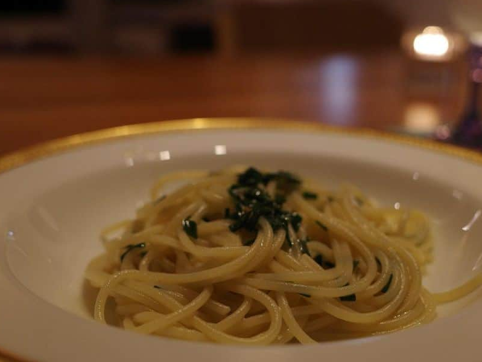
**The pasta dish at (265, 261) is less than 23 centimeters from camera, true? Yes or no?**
no

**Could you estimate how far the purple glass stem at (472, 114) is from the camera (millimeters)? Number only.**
550

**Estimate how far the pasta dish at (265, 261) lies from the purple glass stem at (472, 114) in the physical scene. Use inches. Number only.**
9.5

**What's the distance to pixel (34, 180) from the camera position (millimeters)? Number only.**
393

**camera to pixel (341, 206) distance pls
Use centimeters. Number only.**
40.8

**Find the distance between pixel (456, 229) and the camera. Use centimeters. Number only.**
40.2

